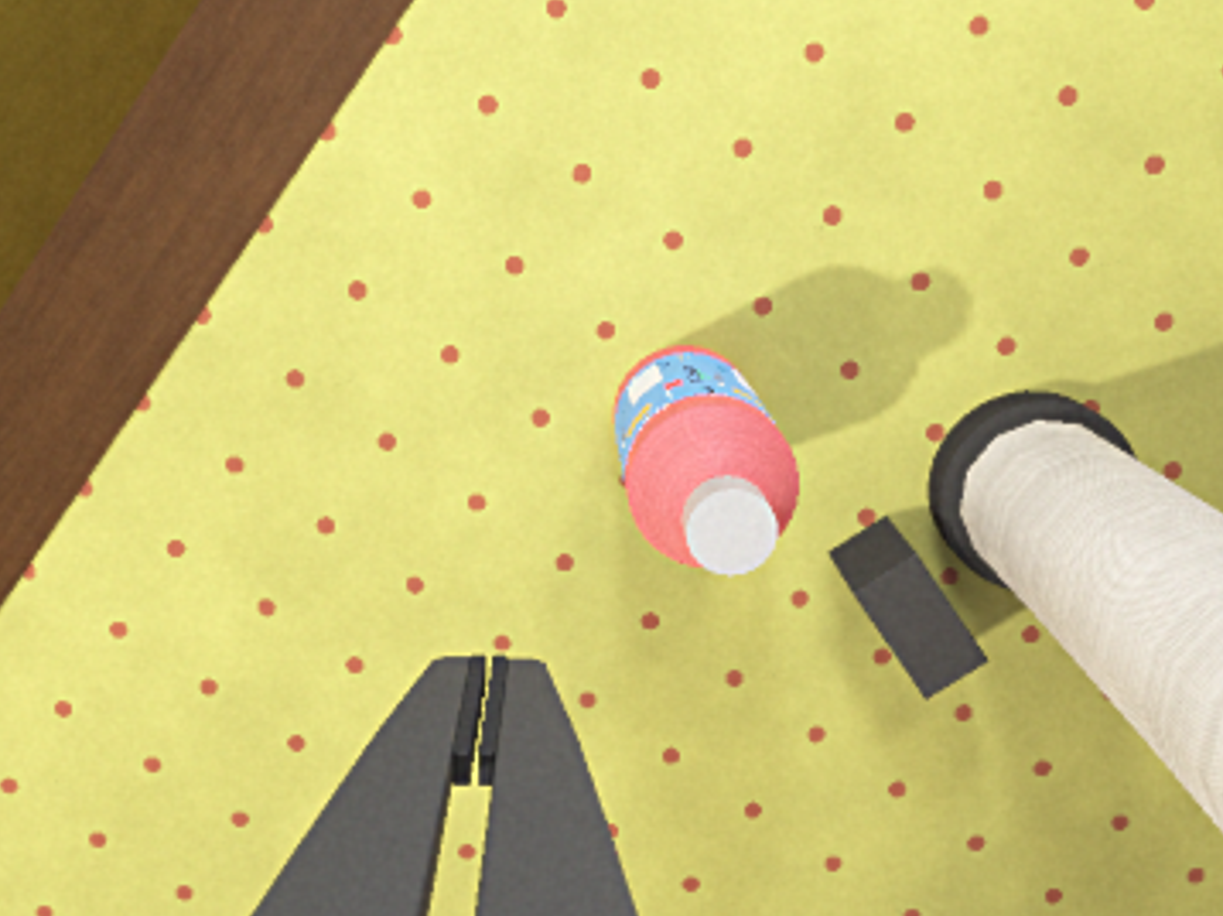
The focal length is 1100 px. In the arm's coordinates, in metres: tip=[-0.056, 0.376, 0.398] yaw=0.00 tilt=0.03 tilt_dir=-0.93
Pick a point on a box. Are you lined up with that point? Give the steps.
Box: at (907, 606)
Where the gripper would land: (534, 272)
Offset right in the picture ≈ 0.161 m
Offset up in the picture ≈ -0.134 m
Picture right, in the arm's axes = (cos(yaw), sin(yaw)) = (cos(0.00), sin(0.00)) = (1.000, 0.000)
Picture up, in the arm's axes = (-sin(yaw), cos(yaw)) = (0.000, 1.000)
Move = offset right · picture right + offset up · picture up = 0.161 · (1.000, 0.000) + (-0.134) · (0.000, 1.000) = (0.161, -0.134) m
Goal = tip + move = (-0.056, 0.376) + (0.161, -0.134) = (0.105, 0.242) m
Distance to move = √(0.161² + (-0.134)²) = 0.209 m
Lined up (within 0.02 m)? 0.209 ≥ 0.02, so no
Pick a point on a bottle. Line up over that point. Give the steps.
Bottle: at (702, 459)
Where the gripper would land: (534, 272)
Offset right in the picture ≈ 0.061 m
Offset up in the picture ≈ -0.046 m
Picture right, in the arm's axes = (cos(yaw), sin(yaw)) = (cos(0.00), sin(0.00)) = (1.000, 0.000)
Picture up, in the arm's axes = (-sin(yaw), cos(yaw)) = (0.000, 1.000)
Move = offset right · picture right + offset up · picture up = 0.061 · (1.000, 0.000) + (-0.046) · (0.000, 1.000) = (0.061, -0.046) m
Goal = tip + move = (-0.056, 0.376) + (0.061, -0.046) = (0.005, 0.330) m
Distance to move = √(0.061² + (-0.046)²) = 0.076 m
Lined up before the move (within 0.02 m)? 0.076 ≥ 0.02, so no
